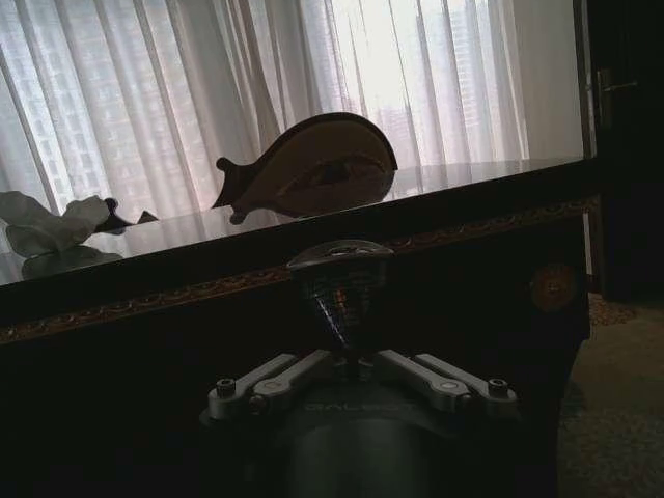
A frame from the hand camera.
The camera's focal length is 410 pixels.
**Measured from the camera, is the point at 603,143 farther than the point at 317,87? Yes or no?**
No

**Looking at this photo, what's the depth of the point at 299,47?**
7.7 feet

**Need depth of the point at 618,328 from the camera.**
5.2 feet

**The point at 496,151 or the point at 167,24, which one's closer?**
The point at 167,24

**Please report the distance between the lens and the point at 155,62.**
7.4 feet

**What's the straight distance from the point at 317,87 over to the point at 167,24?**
3.0 feet

